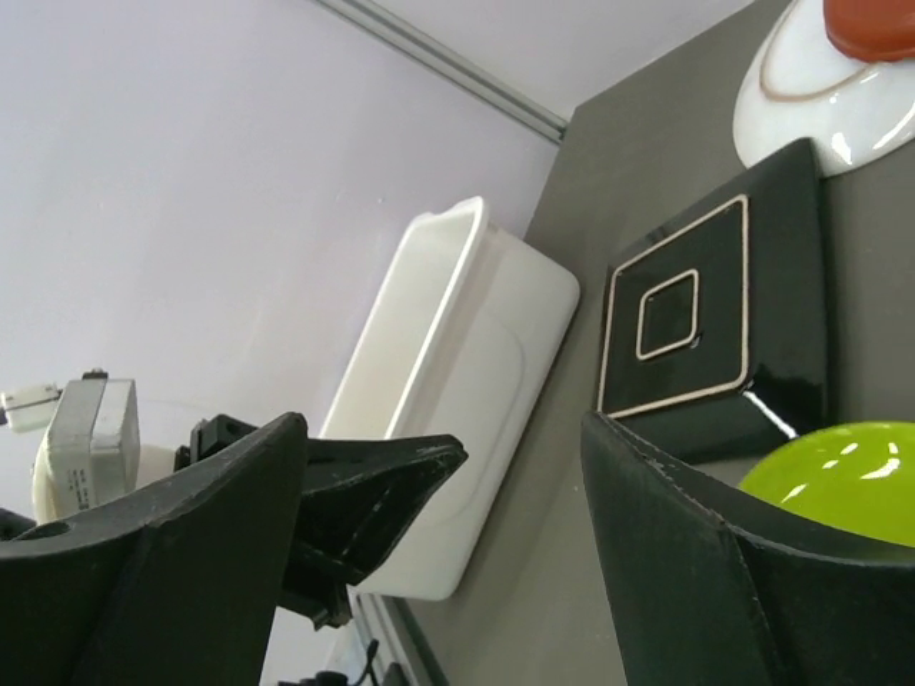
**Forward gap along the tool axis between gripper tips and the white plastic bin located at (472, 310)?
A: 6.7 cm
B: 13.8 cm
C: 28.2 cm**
C

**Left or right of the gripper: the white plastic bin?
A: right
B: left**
A

